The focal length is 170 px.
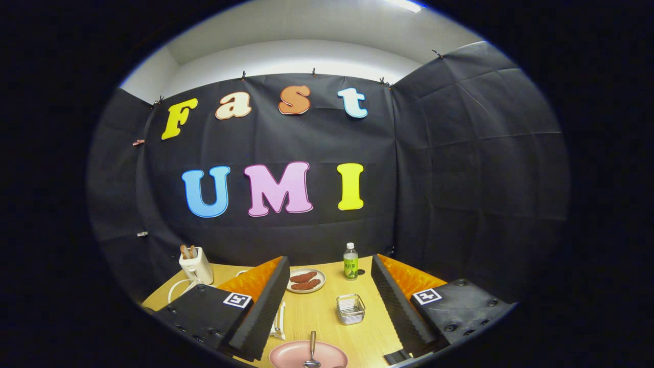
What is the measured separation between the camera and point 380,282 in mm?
104

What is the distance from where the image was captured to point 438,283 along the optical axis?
7.4 cm

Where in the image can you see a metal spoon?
(311, 350)

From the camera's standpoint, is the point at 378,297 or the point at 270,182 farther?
the point at 270,182

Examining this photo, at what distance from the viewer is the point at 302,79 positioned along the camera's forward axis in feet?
2.82

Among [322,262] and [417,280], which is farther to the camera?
[322,262]

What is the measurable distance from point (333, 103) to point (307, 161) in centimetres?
47.5

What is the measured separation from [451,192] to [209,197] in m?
1.29

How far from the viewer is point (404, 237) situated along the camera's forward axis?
99.3 centimetres

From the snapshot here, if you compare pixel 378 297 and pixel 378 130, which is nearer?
pixel 378 297

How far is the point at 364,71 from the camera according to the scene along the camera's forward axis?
101.6 centimetres

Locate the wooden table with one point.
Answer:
(327, 319)

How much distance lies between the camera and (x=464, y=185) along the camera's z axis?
0.63m

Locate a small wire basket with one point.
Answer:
(350, 308)

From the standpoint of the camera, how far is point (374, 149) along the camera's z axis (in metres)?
1.00

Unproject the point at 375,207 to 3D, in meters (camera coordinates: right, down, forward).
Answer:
(0.274, 0.121, 1.007)

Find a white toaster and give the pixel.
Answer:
[196, 265]

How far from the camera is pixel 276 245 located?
2.770ft

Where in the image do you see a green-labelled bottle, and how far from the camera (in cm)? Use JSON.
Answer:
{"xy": [350, 261], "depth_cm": 61.3}

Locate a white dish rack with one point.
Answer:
(279, 321)

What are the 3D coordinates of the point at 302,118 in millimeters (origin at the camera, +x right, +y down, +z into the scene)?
(-164, -476, 873)

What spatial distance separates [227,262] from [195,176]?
0.60 metres

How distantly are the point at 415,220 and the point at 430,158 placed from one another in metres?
0.43
